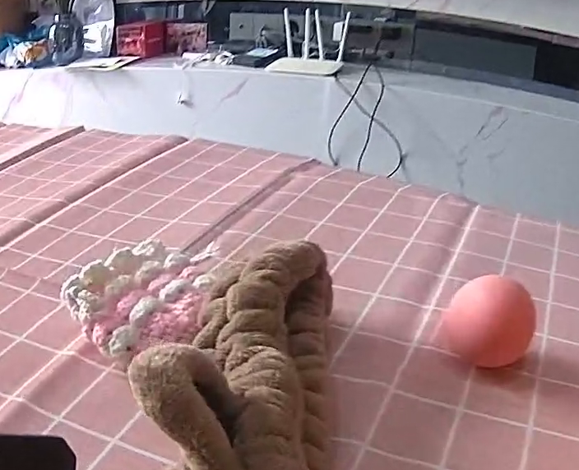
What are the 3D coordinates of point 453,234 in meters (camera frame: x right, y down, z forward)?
(0.131, -0.002, 0.488)

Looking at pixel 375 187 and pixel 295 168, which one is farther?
pixel 295 168

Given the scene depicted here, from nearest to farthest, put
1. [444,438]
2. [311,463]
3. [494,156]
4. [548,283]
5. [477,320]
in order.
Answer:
[311,463] < [444,438] < [477,320] < [548,283] < [494,156]

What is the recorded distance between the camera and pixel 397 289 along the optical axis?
0.407m

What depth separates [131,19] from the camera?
2071mm

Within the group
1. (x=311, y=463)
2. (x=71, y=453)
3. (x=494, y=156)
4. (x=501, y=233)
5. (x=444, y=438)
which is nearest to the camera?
(x=71, y=453)

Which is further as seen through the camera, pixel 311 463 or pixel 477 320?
pixel 477 320

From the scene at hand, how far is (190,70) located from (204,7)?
340mm

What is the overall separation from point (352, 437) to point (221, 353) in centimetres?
7.4

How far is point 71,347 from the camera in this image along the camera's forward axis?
354 mm

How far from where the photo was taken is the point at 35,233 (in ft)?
1.659

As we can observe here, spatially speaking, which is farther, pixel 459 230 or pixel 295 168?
pixel 295 168

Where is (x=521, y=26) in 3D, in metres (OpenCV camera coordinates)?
(0.598, -0.588, 1.526)

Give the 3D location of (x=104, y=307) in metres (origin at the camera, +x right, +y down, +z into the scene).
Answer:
(-0.104, 0.037, 0.333)

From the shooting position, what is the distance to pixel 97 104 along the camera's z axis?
6.334ft

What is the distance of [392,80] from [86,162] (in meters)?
1.033

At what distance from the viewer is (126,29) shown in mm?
2026

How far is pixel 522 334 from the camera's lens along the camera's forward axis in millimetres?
307

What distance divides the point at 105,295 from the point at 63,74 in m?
1.834

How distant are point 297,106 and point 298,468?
1.477 metres

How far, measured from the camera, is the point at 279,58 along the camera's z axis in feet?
5.753

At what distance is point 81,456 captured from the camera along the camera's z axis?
27.2cm

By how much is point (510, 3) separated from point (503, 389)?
1477 mm
